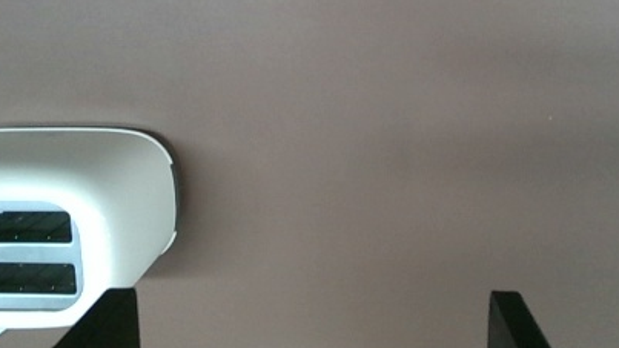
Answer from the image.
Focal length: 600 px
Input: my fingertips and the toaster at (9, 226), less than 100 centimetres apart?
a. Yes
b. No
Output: a.
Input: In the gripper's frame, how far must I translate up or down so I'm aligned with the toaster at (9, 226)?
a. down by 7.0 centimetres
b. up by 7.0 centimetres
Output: a.
